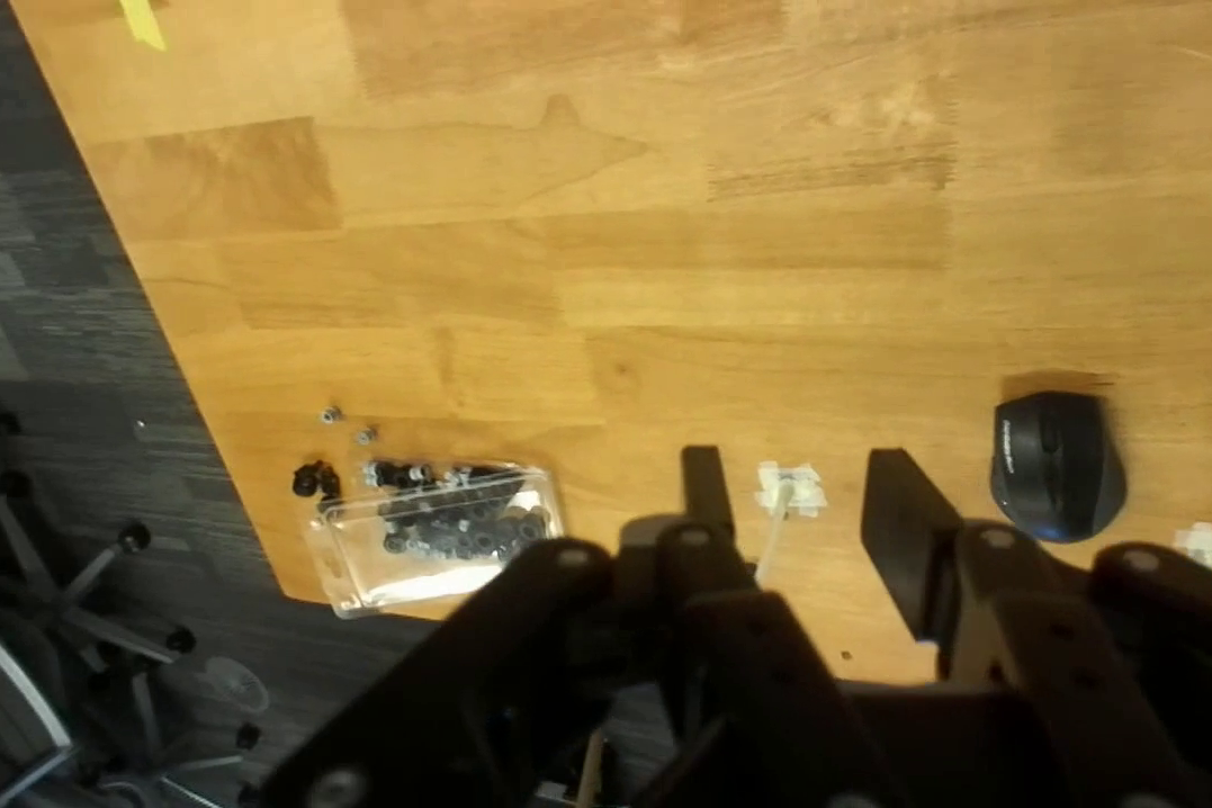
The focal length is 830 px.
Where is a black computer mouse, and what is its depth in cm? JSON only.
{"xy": [1059, 479], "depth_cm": 46.5}
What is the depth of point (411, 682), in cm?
9.4
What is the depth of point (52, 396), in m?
2.128
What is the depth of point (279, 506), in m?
0.771
